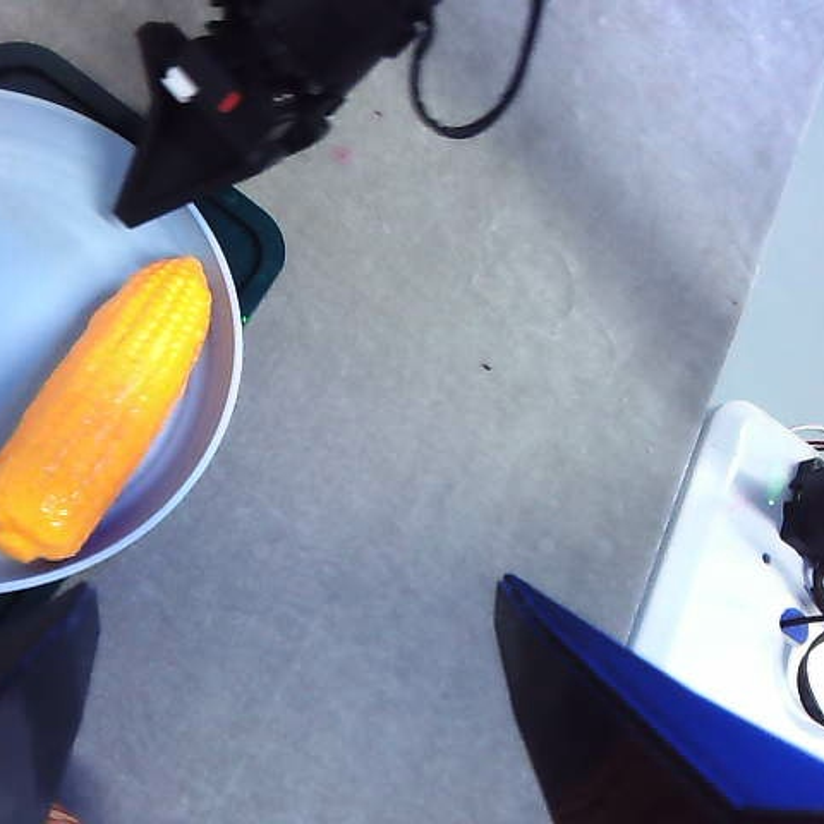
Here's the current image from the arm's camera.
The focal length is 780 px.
### If the photo were flipped vertically, which side would the corn be on, left or right?
a) right
b) left
b

### Going by the picture, should the corn be shifted right or left to make it less off-centre?
a) left
b) right
b

